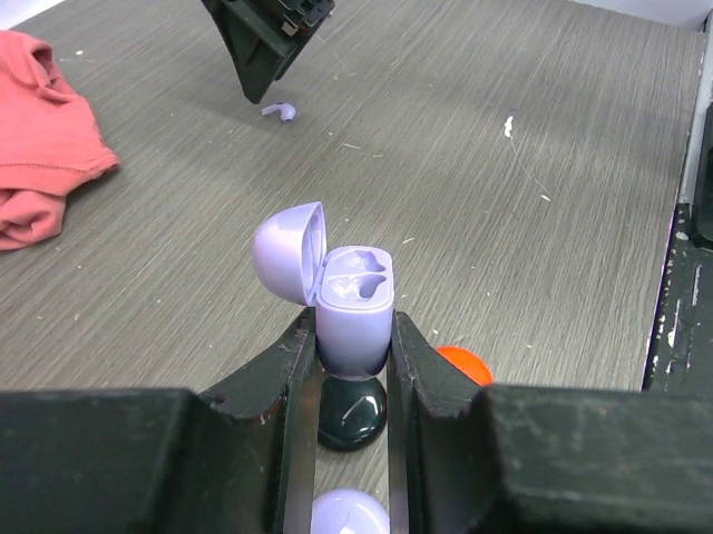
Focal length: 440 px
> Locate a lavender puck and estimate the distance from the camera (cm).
(343, 515), 20.9 cm
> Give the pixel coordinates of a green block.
I don't see the green block anywhere in the frame.
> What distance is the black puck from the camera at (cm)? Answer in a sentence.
Looking through the camera, the black puck is about 23.6 cm away.
